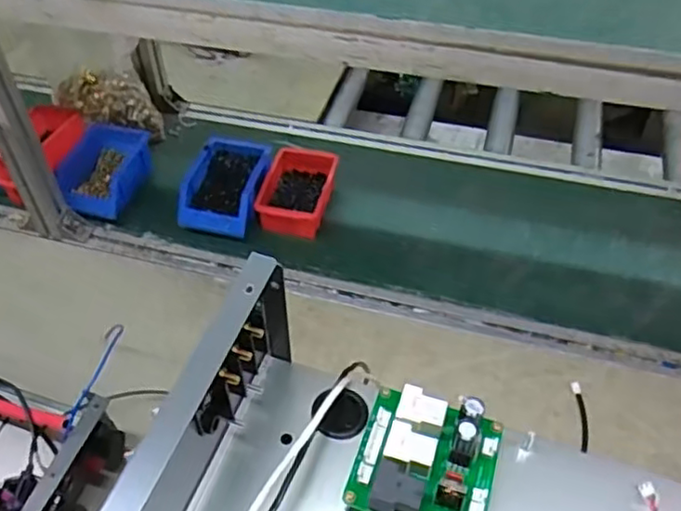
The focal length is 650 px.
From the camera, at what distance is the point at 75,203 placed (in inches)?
37.97

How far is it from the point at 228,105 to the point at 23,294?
0.517 m

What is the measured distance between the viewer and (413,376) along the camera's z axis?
0.800 meters

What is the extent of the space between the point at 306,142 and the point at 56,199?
1.334ft

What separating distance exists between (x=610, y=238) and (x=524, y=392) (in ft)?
0.982

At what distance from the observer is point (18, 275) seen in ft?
2.918

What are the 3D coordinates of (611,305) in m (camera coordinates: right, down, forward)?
(0.358, 0.066, 0.878)

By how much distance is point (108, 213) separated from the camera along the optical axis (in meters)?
0.974

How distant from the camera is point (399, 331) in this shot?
84.9 centimetres

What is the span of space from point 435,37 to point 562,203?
1.543 feet

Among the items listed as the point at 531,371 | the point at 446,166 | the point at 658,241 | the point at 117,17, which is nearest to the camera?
the point at 117,17

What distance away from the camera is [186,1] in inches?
25.38

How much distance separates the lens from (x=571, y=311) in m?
0.878

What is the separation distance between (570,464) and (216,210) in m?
0.625

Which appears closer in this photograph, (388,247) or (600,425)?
(600,425)

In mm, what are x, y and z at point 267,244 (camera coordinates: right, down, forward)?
(-108, -16, 953)

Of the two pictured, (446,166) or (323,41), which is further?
(446,166)

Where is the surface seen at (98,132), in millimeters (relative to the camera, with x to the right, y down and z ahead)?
(-398, -203, 1052)

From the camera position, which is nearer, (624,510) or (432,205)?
(624,510)

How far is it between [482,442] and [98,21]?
23.66 inches

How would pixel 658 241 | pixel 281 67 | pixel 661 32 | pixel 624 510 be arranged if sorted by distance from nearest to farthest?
1. pixel 624 510
2. pixel 661 32
3. pixel 658 241
4. pixel 281 67

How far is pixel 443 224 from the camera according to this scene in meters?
0.980

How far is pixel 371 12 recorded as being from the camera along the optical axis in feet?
2.015
